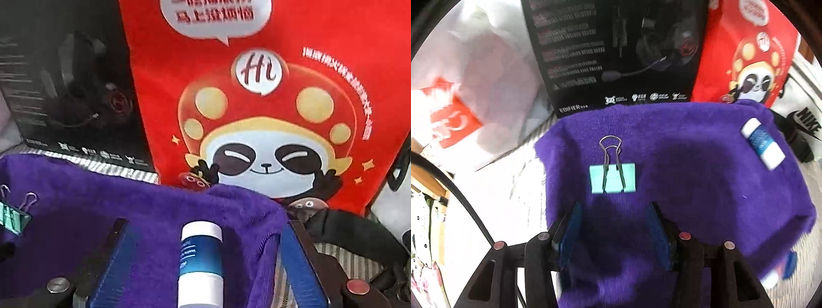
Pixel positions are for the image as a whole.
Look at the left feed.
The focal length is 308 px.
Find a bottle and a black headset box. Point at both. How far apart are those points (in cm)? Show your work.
Bottle: pixel (200, 268), depth ≈ 22.9 cm
Black headset box: pixel (62, 77), depth ≈ 28.2 cm
Offset across the image ≈ 21.8 cm
Depth offset = 28.2 - 22.9 = 5.3 cm
Distance = sqrt(offset across the image^2 + depth offset^2) = sqrt(21.8^2 + 5.3^2) = 22.4 cm
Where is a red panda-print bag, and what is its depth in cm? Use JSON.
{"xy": [282, 67], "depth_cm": 20.4}
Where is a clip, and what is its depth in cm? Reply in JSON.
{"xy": [13, 216], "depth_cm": 28.3}
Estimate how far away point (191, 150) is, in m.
0.276
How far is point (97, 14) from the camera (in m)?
0.224
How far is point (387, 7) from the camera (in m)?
0.153
